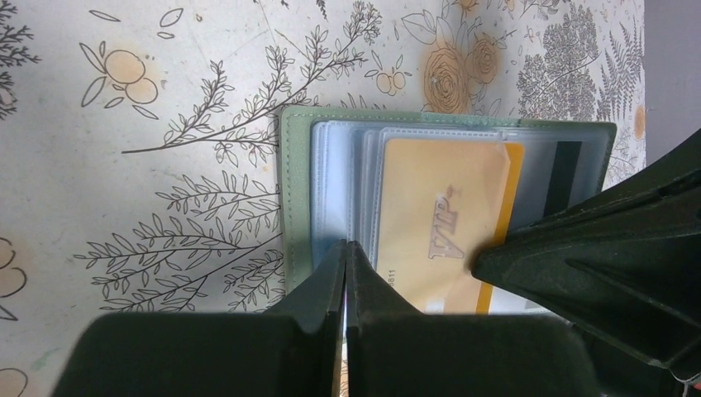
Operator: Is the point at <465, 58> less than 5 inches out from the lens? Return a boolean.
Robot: False
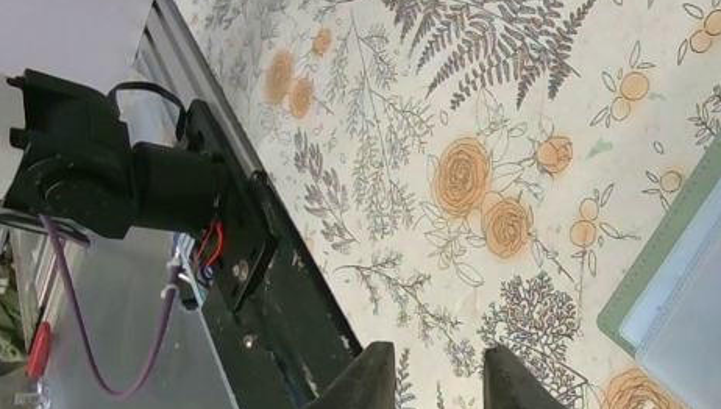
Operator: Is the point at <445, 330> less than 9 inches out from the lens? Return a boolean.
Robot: False
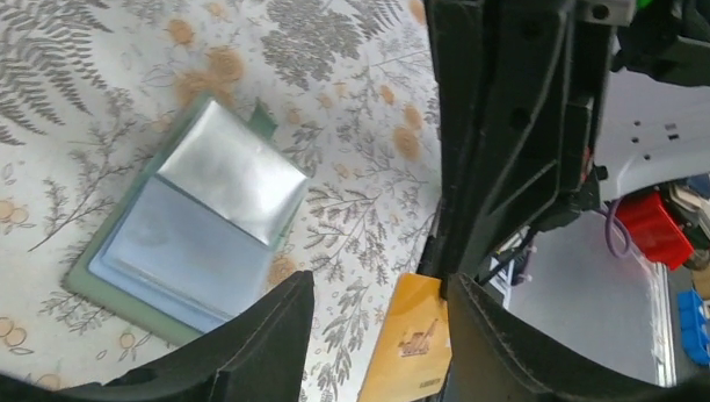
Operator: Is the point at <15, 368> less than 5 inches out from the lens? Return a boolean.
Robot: False
